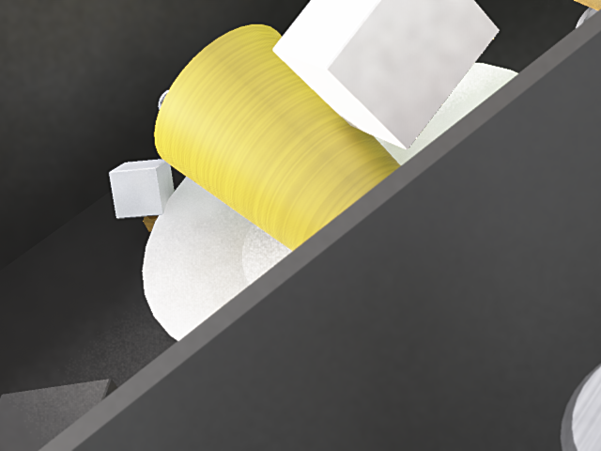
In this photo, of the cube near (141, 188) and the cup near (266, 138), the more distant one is the cube.
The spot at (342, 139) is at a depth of 21.3 in.
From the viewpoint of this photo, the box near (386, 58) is 19.3 in away.
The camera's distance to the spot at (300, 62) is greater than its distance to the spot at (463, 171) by 5.9 in.
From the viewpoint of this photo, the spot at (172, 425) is 12.6 in away.
